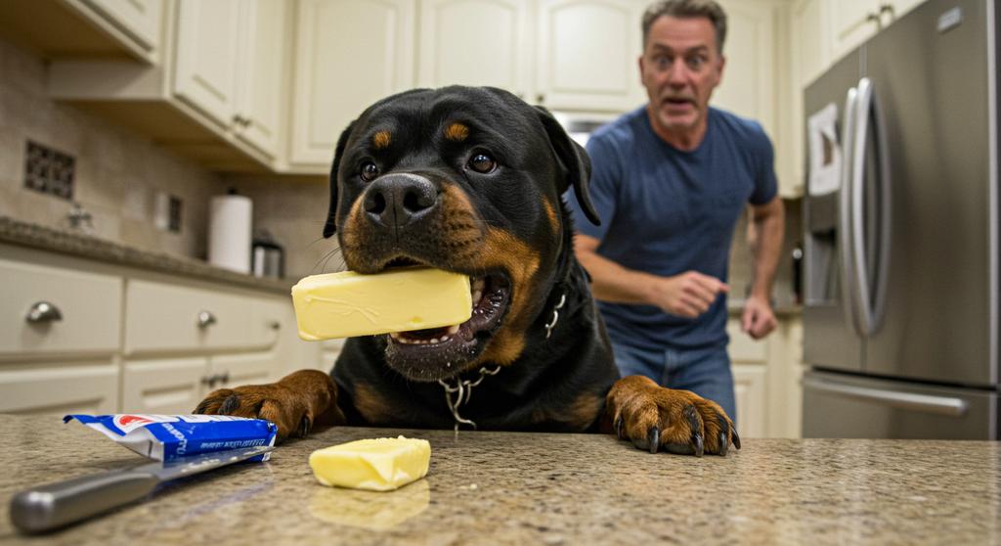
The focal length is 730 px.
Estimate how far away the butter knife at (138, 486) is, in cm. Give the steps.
Edge pixels: (8, 516), (273, 449)
Real size across the view ≈ 16.5 cm
Size in pixels = √((273 − 8)² + (516 − 449)²) = 273 px
Depth = focal length × real size ÷ size in pixels = 730 × 16.5 ÷ 273 = 44.1 cm
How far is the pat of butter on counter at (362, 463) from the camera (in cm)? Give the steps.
Edge pixels: (311, 469), (431, 457)
Real size across the view ≈ 9.8 cm
Size in pixels = √((431 − 311)² + (469 − 457)²) = 121 px
Depth = focal length × real size ÷ size in pixels = 730 × 9.8 ÷ 121 = 59.1 cm
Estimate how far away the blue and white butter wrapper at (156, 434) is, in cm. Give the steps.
Edge pixels: (64, 422), (275, 426)
Real size across the view ≈ 18.3 cm
Size in pixels = √((275 − 64)² + (426 − 422)²) = 211 px
Depth = focal length × real size ÷ size in pixels = 730 × 18.3 ÷ 211 = 63.3 cm
